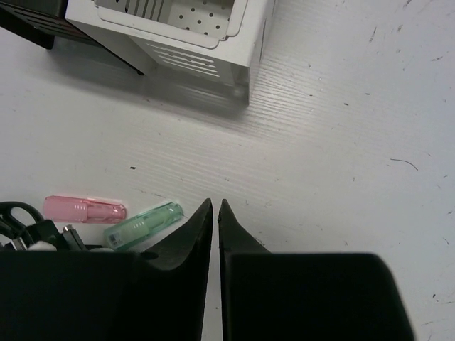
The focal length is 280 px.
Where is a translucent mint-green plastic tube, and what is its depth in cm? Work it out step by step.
Location: (125, 234)
Edge pixels: (107, 243), (181, 208)
Span in the image = √((181 - 107)² + (243 - 208)²) = 82 px
True span ≈ 8.5 cm
Distance = focal length · true span / span in the image = 280 · 8.5 / 82 = 29.0 cm
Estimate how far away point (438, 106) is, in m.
0.263
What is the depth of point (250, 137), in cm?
27.8
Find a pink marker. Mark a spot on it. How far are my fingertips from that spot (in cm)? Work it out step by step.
Where the fingertips would meet: pixel (215, 205), depth ≈ 14.9 cm
Pink marker: pixel (60, 209), depth ≈ 28.6 cm
Forward = object depth - fingertip depth = 28.6 - 14.9 = 13.7 cm
Right of the fingertips ≈ -16.7 cm
Down from the fingertips ≈ 1.9 cm
Total distance = √(forward² + right² + down²) = √(13.7² + (-16.7)² + 1.9²) = 21.7 cm
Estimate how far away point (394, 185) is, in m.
0.273
